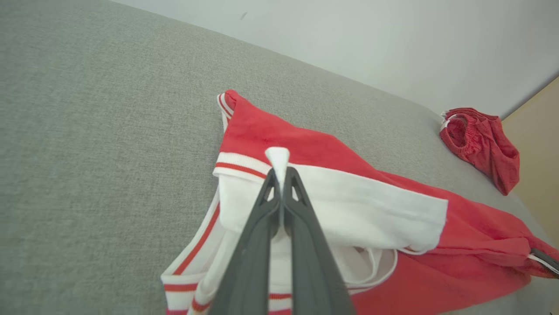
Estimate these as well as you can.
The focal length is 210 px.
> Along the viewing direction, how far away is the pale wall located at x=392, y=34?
~21.2 inches
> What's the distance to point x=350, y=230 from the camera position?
~5.3 inches
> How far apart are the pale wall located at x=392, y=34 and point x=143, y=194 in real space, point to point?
~26.3 inches
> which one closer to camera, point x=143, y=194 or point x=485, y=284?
point x=143, y=194
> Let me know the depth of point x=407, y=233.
~5.5 inches
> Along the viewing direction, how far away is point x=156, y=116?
~6.5 inches
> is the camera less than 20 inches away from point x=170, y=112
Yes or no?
yes
